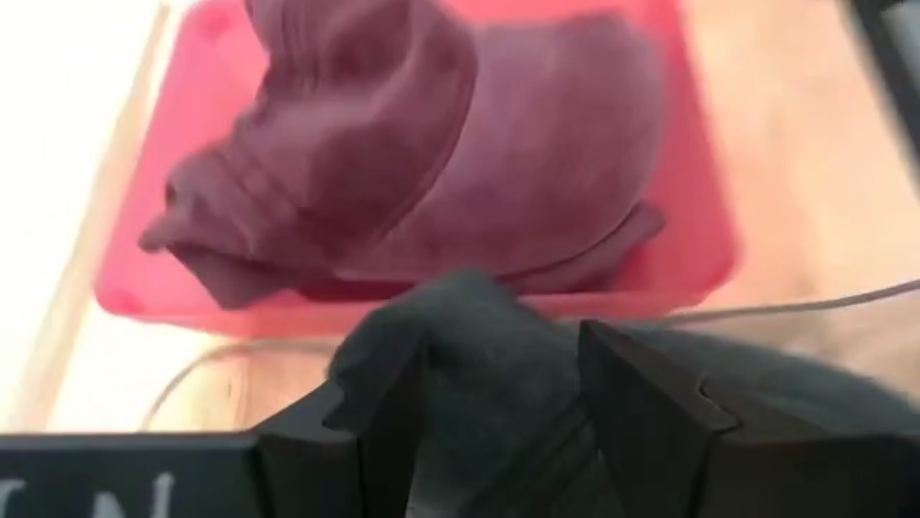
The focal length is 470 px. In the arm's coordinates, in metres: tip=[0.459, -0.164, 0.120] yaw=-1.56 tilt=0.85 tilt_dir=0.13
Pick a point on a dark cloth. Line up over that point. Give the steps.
Dark cloth: at (489, 382)
Where the gripper would land: (507, 344)
Offset right in the image ~ -0.005 m
Offset up in the image ~ -0.008 m
Image right, in the arm's axes = (cos(yaw), sin(yaw)) = (cos(-1.56), sin(-1.56)) = (0.011, -1.000)
Image up, in the arm's axes = (-sin(yaw), cos(yaw)) = (1.000, 0.011)
Move = offset right * image right + offset up * image up = -0.005 * (0.011, -1.000) + (-0.008) * (1.000, 0.011) = (-0.008, 0.005) m
Goal = tip + move = (0.459, -0.164) + (-0.008, 0.005) = (0.451, -0.159) m
Distance to move = sqrt((-0.008)**2 + 0.005**2) = 0.009 m
Already lined up (within 0.02 m)? 0.009 < 0.02, so yes
